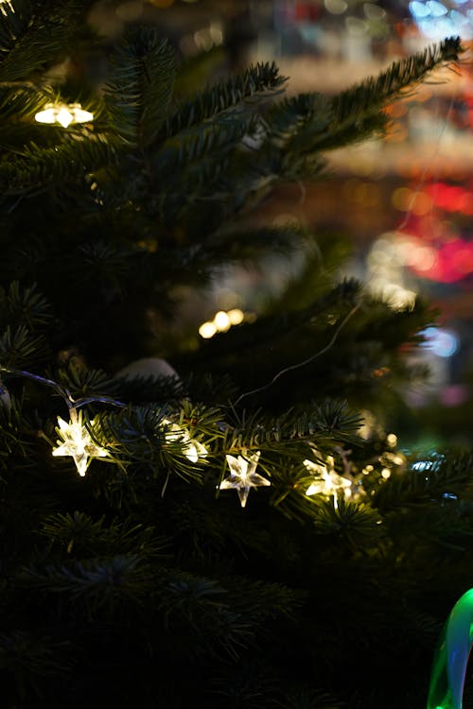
Q1. Can the hand, opened 18 millimetres, get around the illuminated star ornament seen at (77, 442)? True or false?
A1. False.

Q2. If you measured straight from the illuminated star ornament seen at (77, 442) to the pine branch seen at (292, 428) with a ruler, what would you get, in millimeters?
A2. 142

Q3. distance camera the pine branch seen at (292, 428)
Give it in millimeters.
A3. 720

